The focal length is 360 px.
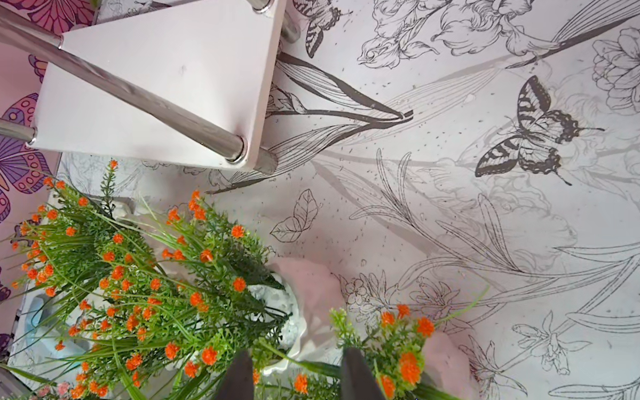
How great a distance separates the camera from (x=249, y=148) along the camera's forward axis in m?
0.36

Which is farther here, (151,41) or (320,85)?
(151,41)

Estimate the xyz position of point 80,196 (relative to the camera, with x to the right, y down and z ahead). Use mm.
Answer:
(-230, -3, 331)

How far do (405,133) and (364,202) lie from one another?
75 millimetres

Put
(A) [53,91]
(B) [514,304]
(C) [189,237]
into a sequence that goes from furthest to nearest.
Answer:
(A) [53,91], (B) [514,304], (C) [189,237]

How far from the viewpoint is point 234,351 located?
9.10 inches

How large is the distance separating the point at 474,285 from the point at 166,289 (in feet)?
0.81

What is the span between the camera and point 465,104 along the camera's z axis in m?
0.34

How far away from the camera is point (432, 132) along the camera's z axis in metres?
0.34

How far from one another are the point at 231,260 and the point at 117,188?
398 mm

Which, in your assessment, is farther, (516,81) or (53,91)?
(53,91)

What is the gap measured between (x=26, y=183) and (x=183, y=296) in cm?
64.5

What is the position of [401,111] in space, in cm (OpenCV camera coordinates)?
(8.0, -8.3, 36.2)

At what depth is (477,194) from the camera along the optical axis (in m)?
0.32

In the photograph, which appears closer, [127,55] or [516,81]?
[516,81]

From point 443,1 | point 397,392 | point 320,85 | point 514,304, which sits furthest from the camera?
point 320,85

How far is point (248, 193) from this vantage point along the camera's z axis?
43.4cm

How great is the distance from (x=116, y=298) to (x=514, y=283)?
0.32 meters

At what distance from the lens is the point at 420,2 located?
0.37 m

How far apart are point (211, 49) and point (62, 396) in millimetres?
353

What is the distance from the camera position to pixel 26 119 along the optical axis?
0.67m

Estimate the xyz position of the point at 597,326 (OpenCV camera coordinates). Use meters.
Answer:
(0.194, 0.081, 0.277)

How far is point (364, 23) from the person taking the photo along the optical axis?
0.40m
